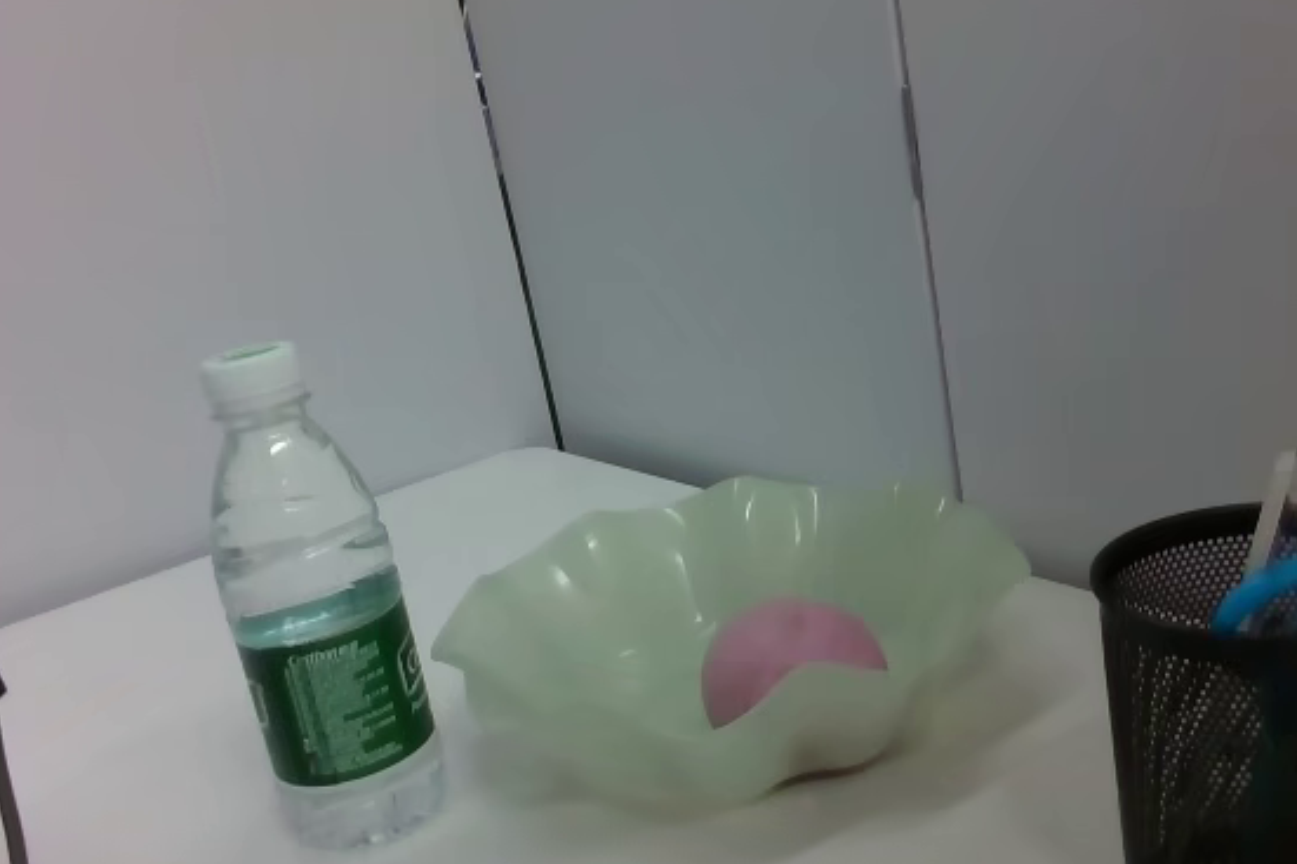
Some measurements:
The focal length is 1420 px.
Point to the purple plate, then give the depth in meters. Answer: No purple plate in this image.
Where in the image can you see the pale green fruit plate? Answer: (592, 634)
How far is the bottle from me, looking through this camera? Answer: 0.481m.
